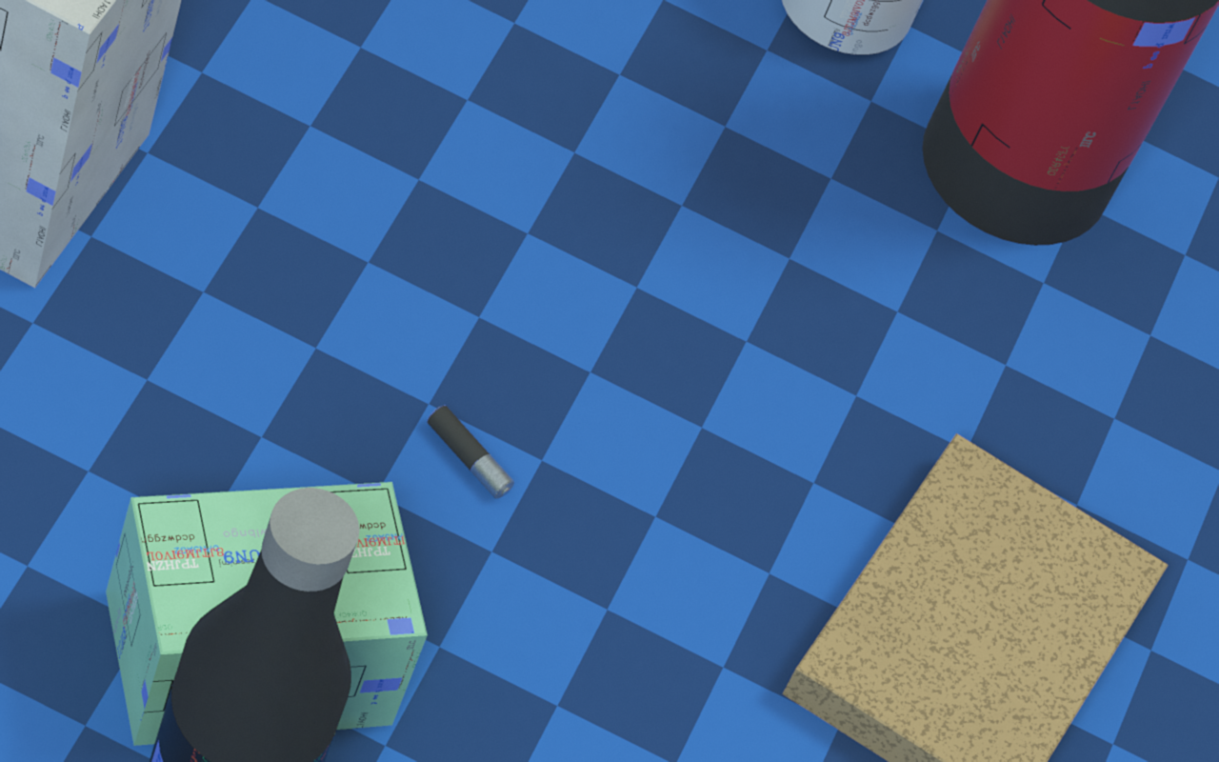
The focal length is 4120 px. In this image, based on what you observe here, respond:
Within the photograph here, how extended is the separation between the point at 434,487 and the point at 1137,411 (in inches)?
12.58

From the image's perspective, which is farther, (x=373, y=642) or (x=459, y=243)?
(x=459, y=243)

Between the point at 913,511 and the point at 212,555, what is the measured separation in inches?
12.28

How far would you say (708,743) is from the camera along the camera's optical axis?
162.7 centimetres

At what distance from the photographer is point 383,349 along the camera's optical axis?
169.9 cm

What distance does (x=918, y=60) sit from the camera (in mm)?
1863

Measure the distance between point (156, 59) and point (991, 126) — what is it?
36.2 cm

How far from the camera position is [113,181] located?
171.4 centimetres

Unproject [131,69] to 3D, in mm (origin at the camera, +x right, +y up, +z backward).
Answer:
(-190, 124, -1641)

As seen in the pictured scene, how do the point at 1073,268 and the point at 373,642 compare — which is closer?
the point at 373,642

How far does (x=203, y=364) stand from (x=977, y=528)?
0.324 m

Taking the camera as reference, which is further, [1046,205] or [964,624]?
[1046,205]

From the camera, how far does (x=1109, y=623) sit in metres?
1.681

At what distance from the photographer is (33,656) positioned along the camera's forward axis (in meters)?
1.577

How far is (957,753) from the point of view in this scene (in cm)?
162.7

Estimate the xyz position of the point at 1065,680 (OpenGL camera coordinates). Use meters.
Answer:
(0.184, -0.121, -1.659)

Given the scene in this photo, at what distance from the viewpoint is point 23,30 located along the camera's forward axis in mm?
1560
